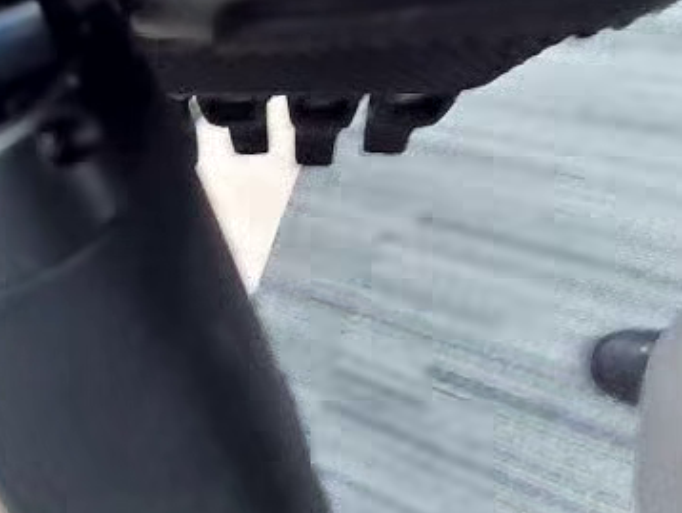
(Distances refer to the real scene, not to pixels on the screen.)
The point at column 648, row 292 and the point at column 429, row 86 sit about 21.8 inches from each other.
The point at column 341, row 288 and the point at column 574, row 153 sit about 10.4 inches from each other.
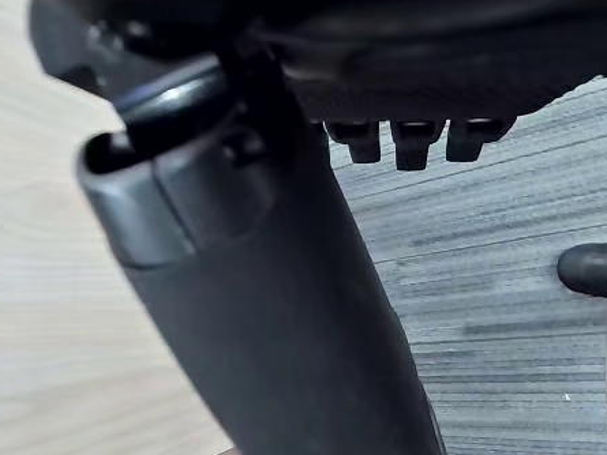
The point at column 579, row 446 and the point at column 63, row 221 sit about 24.9 inches from each other.
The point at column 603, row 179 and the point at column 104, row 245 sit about 23.1 inches from each other.
